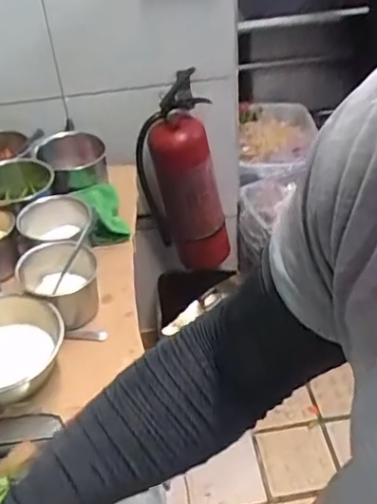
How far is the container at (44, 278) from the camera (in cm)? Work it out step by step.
Opposite edges: (67, 240), (67, 331)
True size ≈ 13.5 cm
Apparent size = 331 - 240 = 91 px
Focal length ≈ 580 px
Distance = focal length × true size / apparent size = 580 × 13.5 / 91 = 86.0 cm
